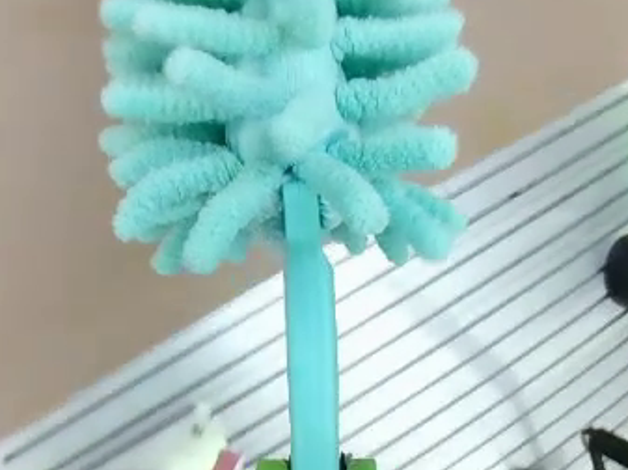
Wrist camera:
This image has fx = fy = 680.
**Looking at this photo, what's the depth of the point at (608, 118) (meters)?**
0.670

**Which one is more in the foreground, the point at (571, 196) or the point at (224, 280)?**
point at (224, 280)

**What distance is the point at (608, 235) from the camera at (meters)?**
0.679

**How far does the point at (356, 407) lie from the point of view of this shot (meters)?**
0.607

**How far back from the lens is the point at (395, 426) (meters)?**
0.620

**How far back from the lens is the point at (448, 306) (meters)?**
0.628

